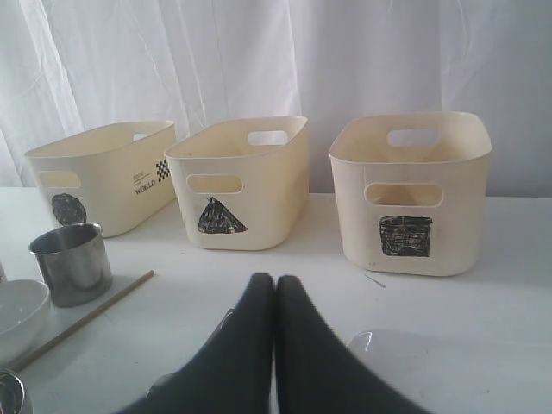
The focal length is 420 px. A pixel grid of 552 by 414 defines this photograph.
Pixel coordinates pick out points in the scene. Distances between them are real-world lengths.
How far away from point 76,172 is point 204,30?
0.36 m

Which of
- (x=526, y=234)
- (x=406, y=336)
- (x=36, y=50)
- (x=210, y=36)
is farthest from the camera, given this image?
(x=36, y=50)

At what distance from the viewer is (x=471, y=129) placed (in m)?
0.59

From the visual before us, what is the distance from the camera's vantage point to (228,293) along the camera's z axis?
20.85 inches

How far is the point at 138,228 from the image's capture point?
0.76 metres

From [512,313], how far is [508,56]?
41.1 cm

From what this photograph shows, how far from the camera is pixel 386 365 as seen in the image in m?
0.39

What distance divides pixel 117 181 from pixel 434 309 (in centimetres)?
51.9

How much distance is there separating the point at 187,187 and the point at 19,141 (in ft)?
2.51

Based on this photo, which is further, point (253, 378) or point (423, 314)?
point (423, 314)

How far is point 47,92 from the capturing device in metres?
1.02

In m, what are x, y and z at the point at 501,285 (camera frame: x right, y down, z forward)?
(0.253, 0.107, 0.477)

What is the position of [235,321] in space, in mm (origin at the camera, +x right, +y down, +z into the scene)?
(-8, 28, 90)

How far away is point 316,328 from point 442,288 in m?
0.45

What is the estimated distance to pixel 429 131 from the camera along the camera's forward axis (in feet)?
2.27

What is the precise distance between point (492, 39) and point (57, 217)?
30.32 inches

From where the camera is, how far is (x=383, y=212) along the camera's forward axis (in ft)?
1.60

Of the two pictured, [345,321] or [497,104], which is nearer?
[345,321]

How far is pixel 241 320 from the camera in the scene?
89mm

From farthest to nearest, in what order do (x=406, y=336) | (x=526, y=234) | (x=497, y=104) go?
(x=497, y=104)
(x=526, y=234)
(x=406, y=336)

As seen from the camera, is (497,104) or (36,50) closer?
(497,104)

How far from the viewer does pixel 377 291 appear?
49.6 centimetres

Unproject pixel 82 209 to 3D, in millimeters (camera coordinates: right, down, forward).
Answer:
(-318, 32, 708)
